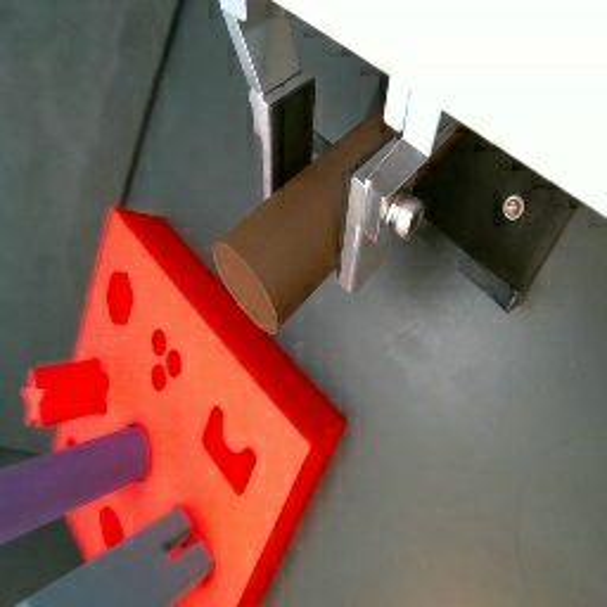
Question: What is the depth value of the spot at (574,309)?
[a] 88 millimetres
[b] 182 millimetres
Answer: [b] 182 millimetres

Question: what is distance of the spot at (314,482) to the camera
[a] 141 millimetres
[b] 444 millimetres
[c] 250 millimetres
Answer: [c] 250 millimetres

Question: how much further back is the spot at (404,375) compared to the spot at (276,22)
[a] 172 millimetres
[b] 42 millimetres
[c] 107 millimetres
[d] 67 millimetres
Answer: [c] 107 millimetres

